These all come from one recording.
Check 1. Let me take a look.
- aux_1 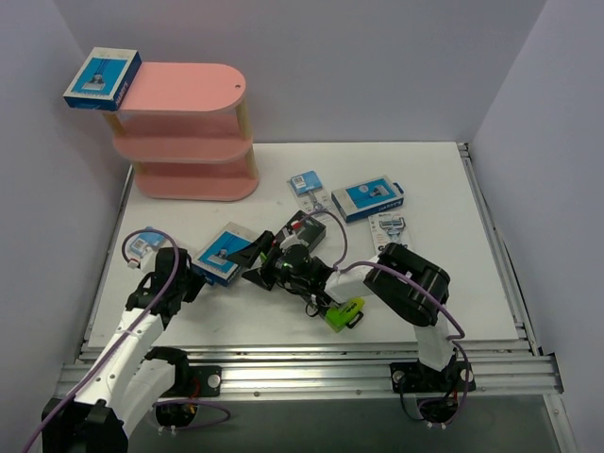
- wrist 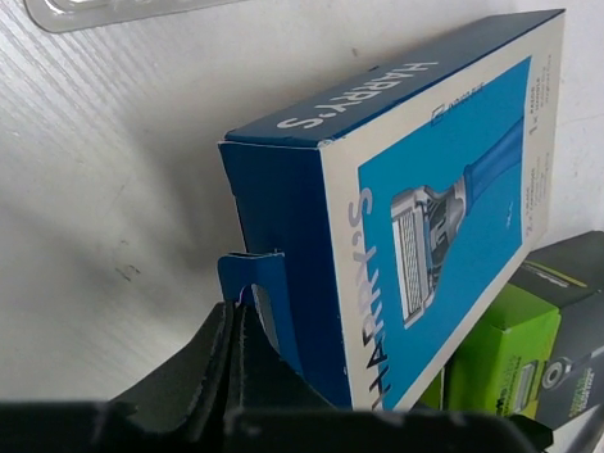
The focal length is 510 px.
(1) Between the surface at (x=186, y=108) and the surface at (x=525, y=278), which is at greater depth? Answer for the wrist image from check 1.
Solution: The surface at (x=525, y=278)
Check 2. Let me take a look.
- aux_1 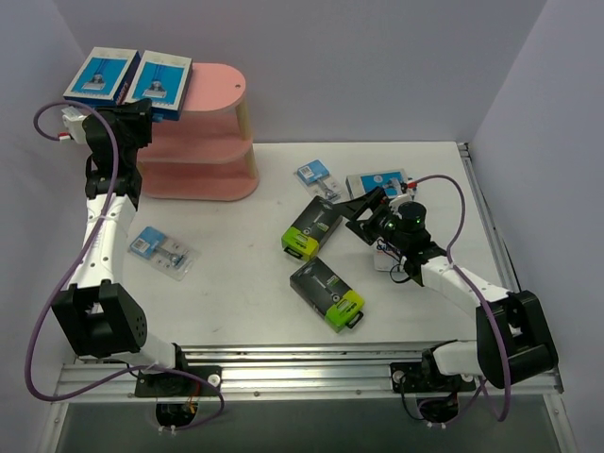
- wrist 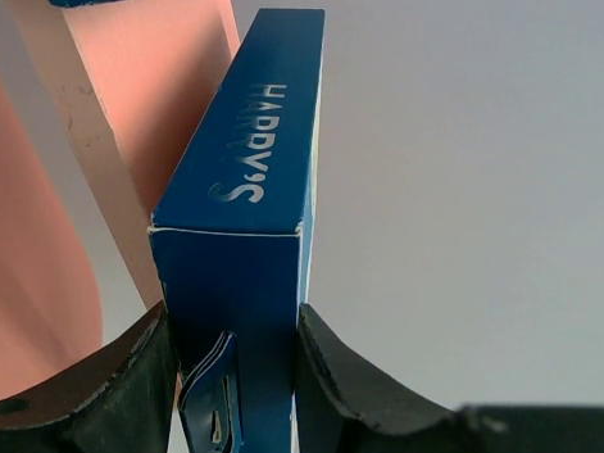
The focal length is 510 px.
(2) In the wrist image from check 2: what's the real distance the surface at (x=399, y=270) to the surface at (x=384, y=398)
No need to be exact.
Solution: 42 cm
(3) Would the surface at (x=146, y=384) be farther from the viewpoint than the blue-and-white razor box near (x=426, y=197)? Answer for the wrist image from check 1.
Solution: No
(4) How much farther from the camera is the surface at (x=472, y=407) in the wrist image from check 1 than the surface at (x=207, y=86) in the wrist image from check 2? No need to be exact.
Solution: 5 cm
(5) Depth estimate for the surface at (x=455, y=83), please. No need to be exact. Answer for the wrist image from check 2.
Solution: 38 cm
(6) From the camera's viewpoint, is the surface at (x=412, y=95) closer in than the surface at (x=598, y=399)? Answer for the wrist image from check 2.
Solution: Yes
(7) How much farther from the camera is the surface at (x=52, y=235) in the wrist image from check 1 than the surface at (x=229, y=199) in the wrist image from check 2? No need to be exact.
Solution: 5 cm
